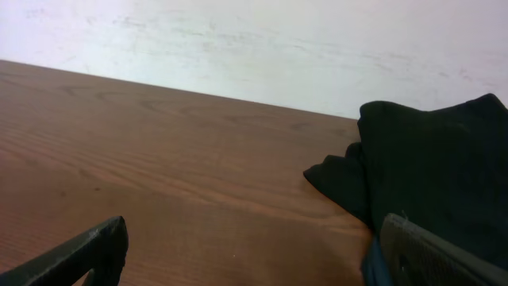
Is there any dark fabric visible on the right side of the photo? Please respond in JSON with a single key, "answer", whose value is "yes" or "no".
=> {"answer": "yes"}
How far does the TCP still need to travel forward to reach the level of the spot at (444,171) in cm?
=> About 24 cm
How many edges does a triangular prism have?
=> Nine edges
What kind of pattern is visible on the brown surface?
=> Wood grain
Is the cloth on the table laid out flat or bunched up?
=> Bunched up
